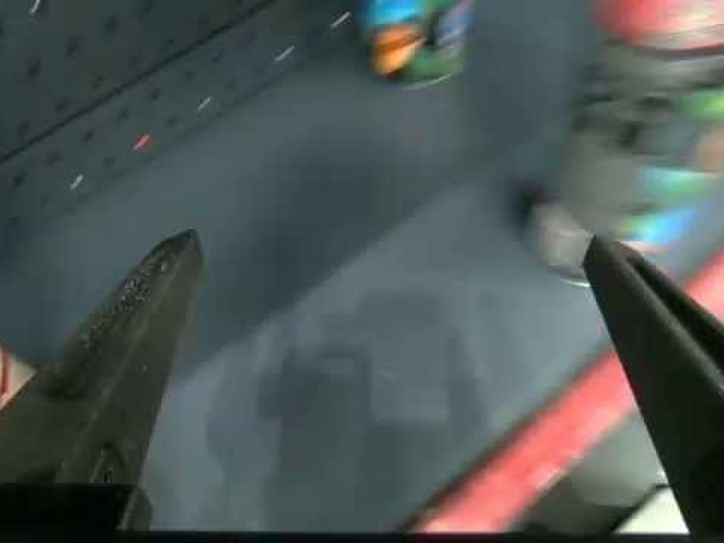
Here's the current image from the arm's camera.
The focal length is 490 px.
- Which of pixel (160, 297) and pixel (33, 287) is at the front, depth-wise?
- pixel (160, 297)
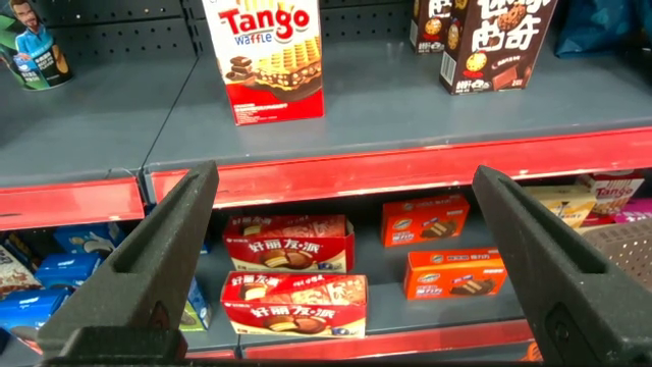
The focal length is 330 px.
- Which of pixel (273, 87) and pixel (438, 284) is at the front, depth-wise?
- pixel (273, 87)
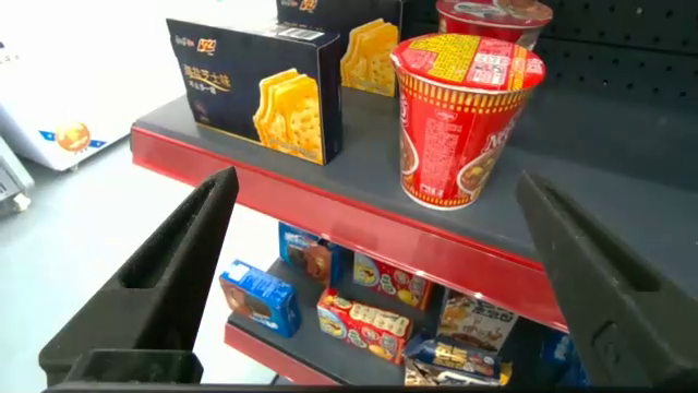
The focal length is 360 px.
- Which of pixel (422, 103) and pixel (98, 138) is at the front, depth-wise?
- pixel (422, 103)
